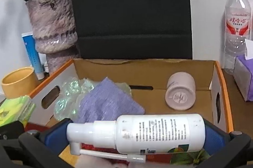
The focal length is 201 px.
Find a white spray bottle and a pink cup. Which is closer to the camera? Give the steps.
White spray bottle: pixel (148, 132), depth: about 11.7 cm
Pink cup: pixel (181, 95), depth: about 35.0 cm
Depths: 11.7 < 35.0
Closer: white spray bottle
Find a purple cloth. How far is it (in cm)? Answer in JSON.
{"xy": [108, 103], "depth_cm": 33.2}
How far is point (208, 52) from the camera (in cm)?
50.5
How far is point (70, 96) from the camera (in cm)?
37.2
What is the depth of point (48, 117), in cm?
37.4
